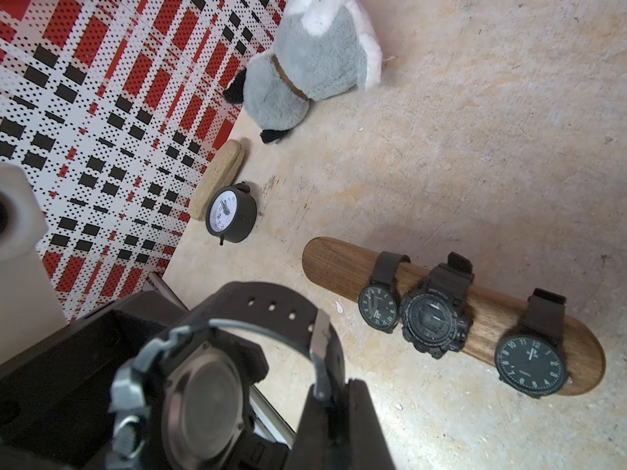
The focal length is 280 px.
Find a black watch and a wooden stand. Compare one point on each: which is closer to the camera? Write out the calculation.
Black watch: pixel (437, 319), depth ≈ 21.4 cm
Wooden stand: pixel (337, 263), depth ≈ 28.5 cm
Compare the depths: 21.4 < 28.5
Answer: black watch
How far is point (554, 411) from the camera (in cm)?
24.1
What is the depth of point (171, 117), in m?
0.546
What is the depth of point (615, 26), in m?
0.287
